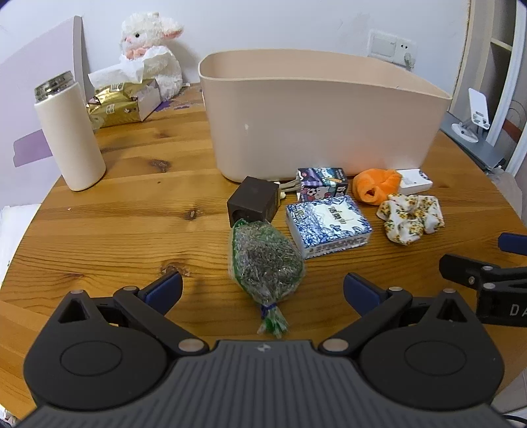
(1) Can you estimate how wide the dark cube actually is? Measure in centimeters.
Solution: 4.6 centimeters.
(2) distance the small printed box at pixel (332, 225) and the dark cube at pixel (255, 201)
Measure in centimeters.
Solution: 6.5 centimeters.
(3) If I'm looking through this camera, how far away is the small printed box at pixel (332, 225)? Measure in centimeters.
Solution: 19.4 centimeters.
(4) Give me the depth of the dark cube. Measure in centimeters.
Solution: 19.9 centimeters.
